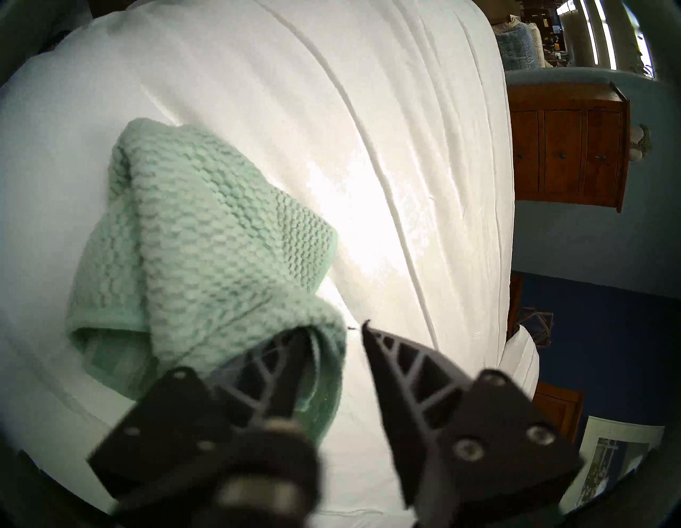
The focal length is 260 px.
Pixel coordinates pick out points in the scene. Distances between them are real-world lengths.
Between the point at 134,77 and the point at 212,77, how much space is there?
40 mm

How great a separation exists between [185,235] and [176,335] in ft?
0.12

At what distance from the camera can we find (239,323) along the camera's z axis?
3.73 inches

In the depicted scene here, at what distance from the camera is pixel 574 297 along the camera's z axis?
6.122ft

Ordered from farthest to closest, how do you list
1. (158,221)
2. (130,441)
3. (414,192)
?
(414,192) → (158,221) → (130,441)

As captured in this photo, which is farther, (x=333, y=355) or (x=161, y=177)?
(x=333, y=355)

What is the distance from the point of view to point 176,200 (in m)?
0.09

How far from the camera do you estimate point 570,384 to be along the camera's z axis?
1403mm

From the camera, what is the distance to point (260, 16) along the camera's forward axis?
14.1 cm

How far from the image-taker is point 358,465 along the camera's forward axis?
251 mm

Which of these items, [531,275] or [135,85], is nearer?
[135,85]

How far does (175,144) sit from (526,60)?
3581 millimetres

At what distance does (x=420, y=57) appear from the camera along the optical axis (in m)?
0.24

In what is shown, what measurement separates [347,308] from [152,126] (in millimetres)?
172

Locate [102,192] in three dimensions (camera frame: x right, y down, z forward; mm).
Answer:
(-98, -28, 93)

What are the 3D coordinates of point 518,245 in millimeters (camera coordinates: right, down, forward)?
(1577, -117, 2096)

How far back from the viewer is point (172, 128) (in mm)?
106

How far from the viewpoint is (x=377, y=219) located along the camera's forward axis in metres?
0.22

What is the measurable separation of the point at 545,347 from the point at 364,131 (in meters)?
2.09

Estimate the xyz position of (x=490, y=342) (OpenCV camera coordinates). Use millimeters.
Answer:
(462, 251, 729)

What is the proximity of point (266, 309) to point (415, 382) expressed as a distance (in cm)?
6.1

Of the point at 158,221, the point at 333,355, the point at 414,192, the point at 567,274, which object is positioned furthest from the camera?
the point at 567,274
